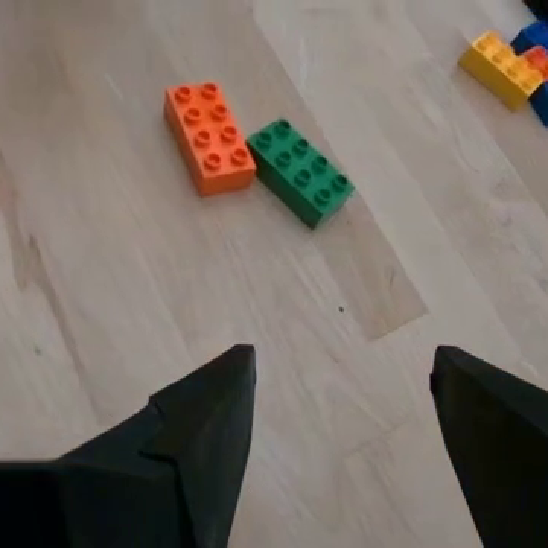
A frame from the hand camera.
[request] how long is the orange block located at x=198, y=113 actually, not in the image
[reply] around 0.07 metres
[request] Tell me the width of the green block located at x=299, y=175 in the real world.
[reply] around 0.03 metres
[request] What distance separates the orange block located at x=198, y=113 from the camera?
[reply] around 0.28 metres
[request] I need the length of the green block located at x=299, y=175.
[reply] around 0.06 metres
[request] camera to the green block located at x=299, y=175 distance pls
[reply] around 0.28 metres
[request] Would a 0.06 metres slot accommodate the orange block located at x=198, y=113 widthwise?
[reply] yes
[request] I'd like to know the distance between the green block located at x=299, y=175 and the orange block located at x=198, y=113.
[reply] around 0.07 metres
